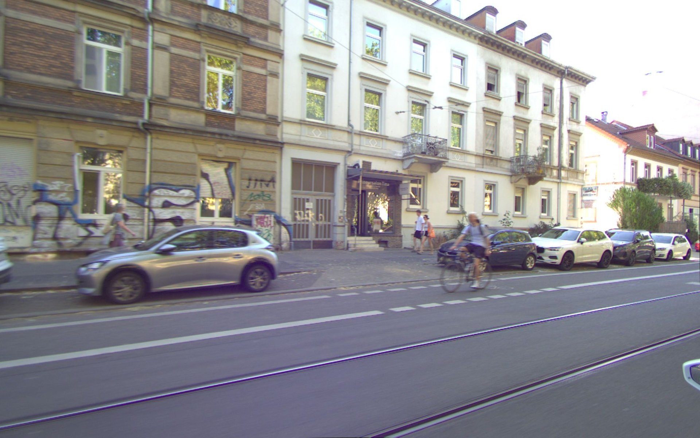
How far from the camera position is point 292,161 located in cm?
1540

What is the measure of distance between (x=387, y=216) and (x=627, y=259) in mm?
11437

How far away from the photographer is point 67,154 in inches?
445

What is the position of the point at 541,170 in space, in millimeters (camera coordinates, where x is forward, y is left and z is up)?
(23089, -12131, 3164)

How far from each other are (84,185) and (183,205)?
17.0 feet

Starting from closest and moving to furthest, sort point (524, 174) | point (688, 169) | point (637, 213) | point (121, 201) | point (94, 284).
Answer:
point (94, 284), point (121, 201), point (524, 174), point (637, 213), point (688, 169)

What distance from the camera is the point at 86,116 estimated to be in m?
11.4

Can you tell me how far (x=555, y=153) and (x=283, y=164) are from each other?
20.6 metres

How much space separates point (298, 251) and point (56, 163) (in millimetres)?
8220

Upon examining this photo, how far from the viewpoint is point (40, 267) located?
368 inches

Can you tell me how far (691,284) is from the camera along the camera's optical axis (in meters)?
9.61

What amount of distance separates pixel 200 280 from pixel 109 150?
7.70 meters

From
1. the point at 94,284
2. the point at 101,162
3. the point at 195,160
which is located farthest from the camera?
the point at 101,162

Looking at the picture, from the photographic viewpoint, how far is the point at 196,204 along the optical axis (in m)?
13.3

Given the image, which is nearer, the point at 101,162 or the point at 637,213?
the point at 101,162

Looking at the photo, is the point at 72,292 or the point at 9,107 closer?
the point at 72,292

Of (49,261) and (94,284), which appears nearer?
(94,284)

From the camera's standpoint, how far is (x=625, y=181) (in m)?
31.1

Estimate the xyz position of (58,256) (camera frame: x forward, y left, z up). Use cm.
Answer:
(1121, 920, -103)

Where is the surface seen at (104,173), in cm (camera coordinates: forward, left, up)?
(1490, 1031, 190)

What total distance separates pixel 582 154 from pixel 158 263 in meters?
36.5

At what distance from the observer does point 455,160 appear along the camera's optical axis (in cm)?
2042

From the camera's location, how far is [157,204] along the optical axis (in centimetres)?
1252
